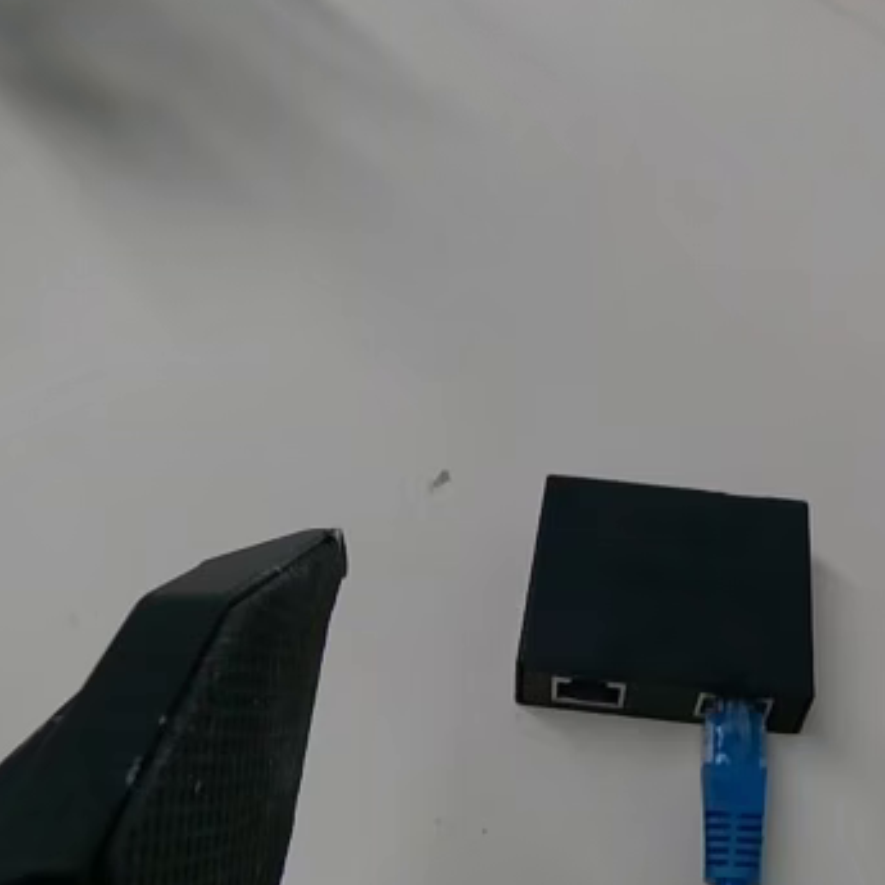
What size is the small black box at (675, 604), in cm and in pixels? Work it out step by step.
True size: about 5.3 cm
Opposite edges: (530, 588), (811, 619)
Size in pixels = sqrt((811 - 530)^2 + (619 - 588)^2) = 283 px
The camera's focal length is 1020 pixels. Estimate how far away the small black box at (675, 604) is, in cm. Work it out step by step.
Depth = focal length * true size / size in pixels = 1020 * 5.3 / 283 = 19.1 cm
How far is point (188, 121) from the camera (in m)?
0.31
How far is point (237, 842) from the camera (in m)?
0.07
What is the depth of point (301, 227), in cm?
28.0
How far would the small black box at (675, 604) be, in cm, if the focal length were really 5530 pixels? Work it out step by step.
Depth = focal length * true size / size in pixels = 5530 * 5.3 / 283 = 103.6 cm
